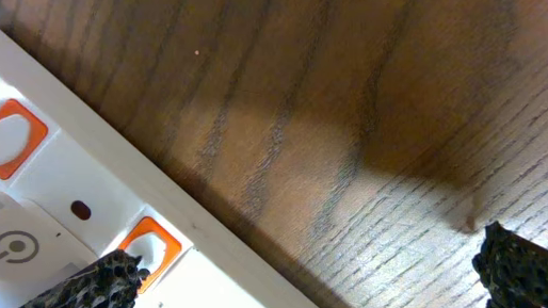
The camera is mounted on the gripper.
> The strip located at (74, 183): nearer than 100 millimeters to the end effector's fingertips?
yes
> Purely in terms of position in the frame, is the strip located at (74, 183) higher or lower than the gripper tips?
higher
